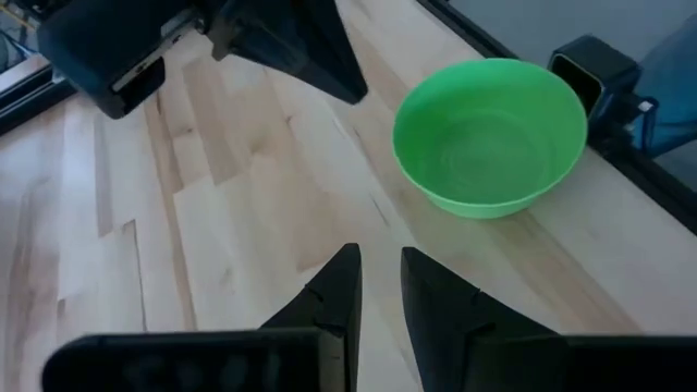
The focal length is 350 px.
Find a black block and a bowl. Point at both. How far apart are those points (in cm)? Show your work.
Black block: at (594, 65), depth ~ 21.5 cm
Bowl: at (487, 137), depth ~ 26.9 cm
Gap in the image plane ~ 5.8 cm
Depth gap = 26.9 - 21.5 = 5.4 cm
Straight-line distance = sqrt(gap in the image plane**2 + depth gap**2) = sqrt(5.8**2 + 5.4**2) = 7.9 cm
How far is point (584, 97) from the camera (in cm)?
22.7
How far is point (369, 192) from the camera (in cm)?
28.1
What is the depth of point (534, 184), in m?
0.241
